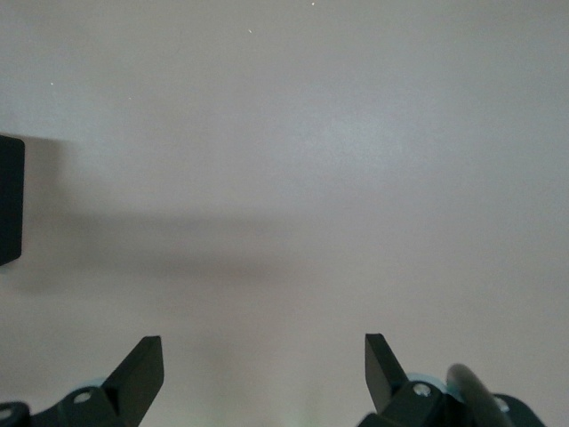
What's the distance to the spot at pixel (531,27) from the camera position?
a) 116.1 centimetres
b) 28.7 centimetres
c) 14.3 centimetres
d) 57.8 centimetres

d)

Determine the distance from the spot at pixel (142,162) to the spot at pixel (111,379).
a) 83.7 centimetres
b) 56.0 centimetres

b)

Tell me the distance from the viewpoint to the spot at pixel (197,390).
a) 268.5 centimetres
b) 134.3 centimetres
c) 67.2 centimetres

c)

Depth check: which is nearer the camera, the spot at pixel (188,101) or the spot at pixel (111,379)?
a) the spot at pixel (188,101)
b) the spot at pixel (111,379)

b)

What's the camera depth reading for the spot at pixel (348,64)?
a) 122.9 centimetres
b) 28.4 centimetres
c) 59.1 centimetres

c)

Depth reading at the spot at pixel (233,62)?
a) 59.4 centimetres
b) 93.0 centimetres

a)

How far off is the spot at pixel (233,62) from the spot at pixel (197,390)?
a) 62.0 centimetres
b) 109.5 centimetres

a)

The spot at pixel (142,162): less than 28 centimetres from camera?
a) Yes
b) No

b)

